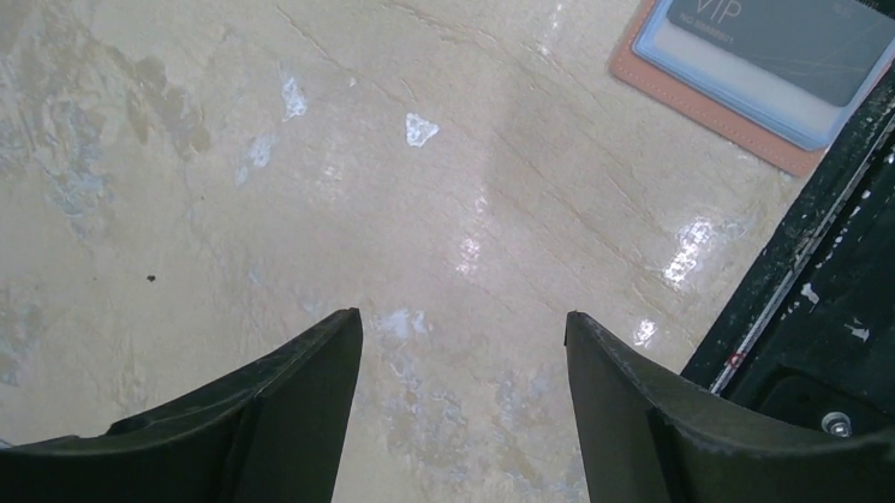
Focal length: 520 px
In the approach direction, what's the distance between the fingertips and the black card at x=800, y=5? 5.1 in
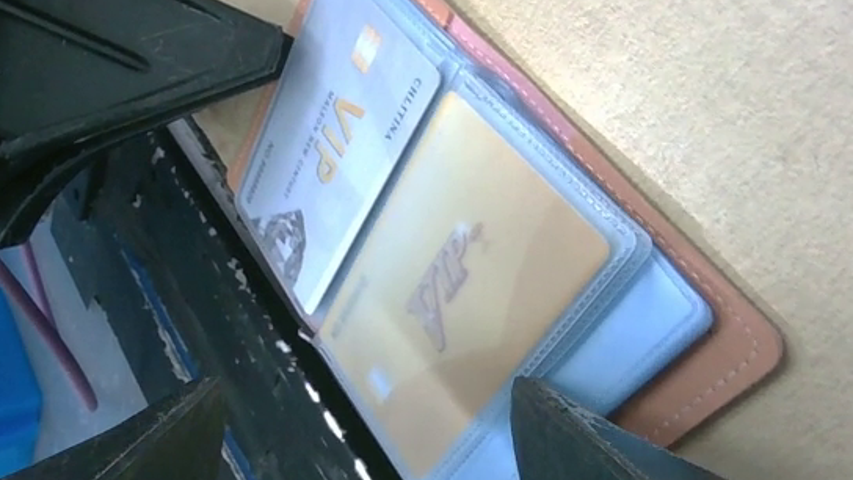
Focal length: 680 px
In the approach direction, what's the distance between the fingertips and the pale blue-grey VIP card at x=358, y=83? 3.0 in
